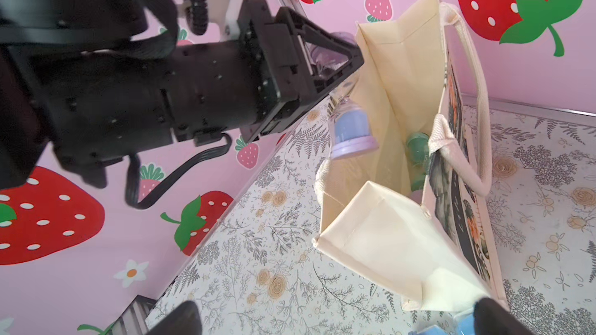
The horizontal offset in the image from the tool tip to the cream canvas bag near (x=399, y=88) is 93 millimetres to the right.
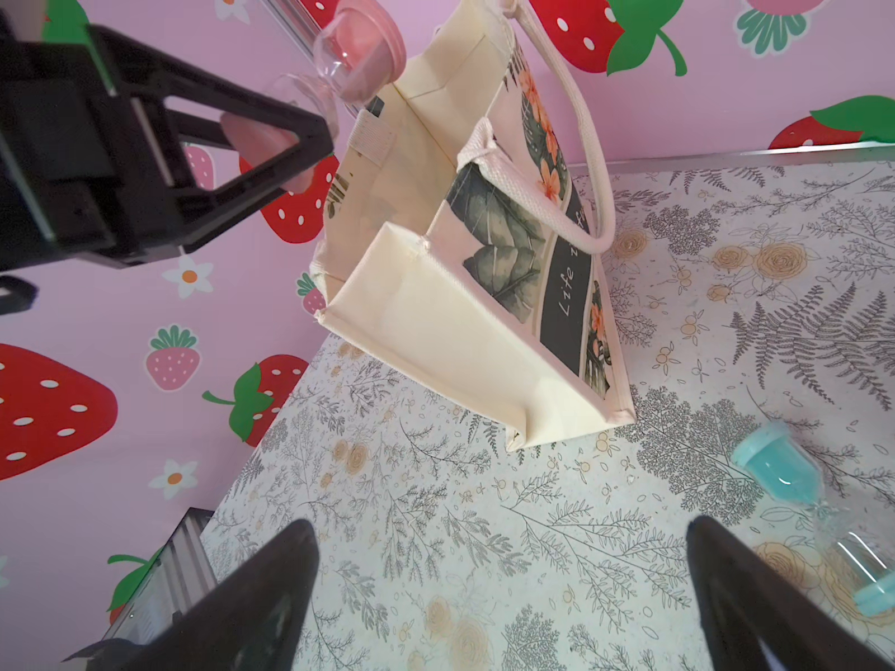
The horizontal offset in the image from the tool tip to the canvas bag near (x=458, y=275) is 24 millimetres to the left.
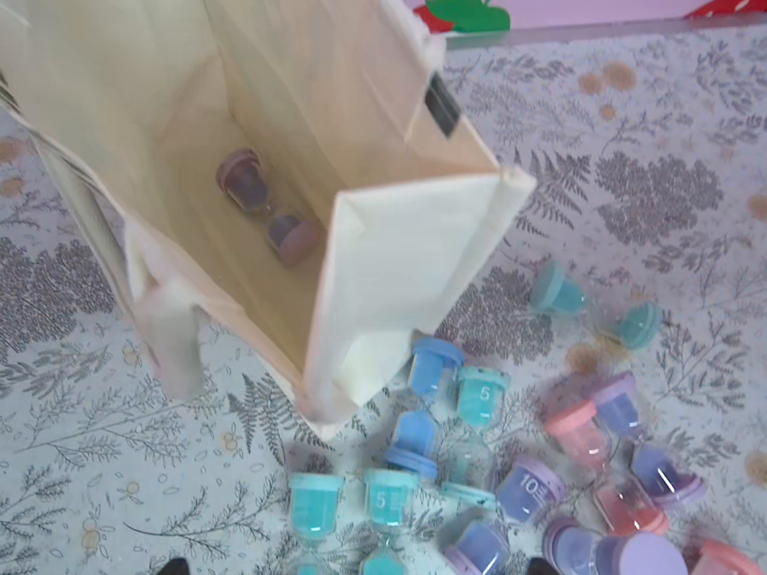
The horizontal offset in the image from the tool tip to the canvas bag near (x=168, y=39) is 135 millimetres to the left.
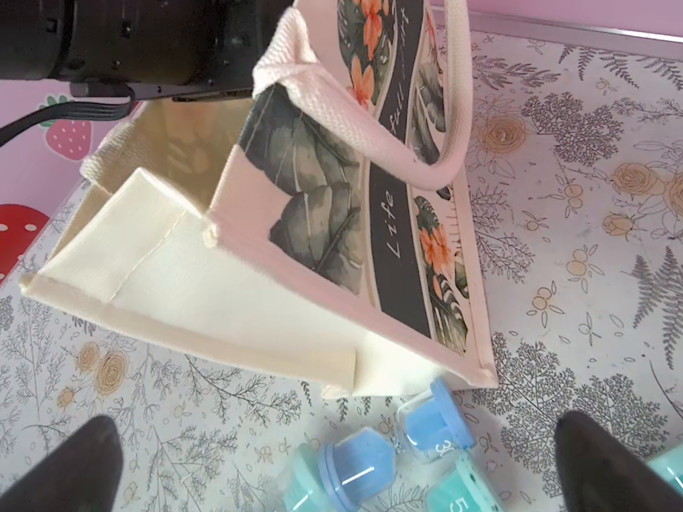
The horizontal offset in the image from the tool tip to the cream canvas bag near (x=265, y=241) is 20 millimetres to the left.
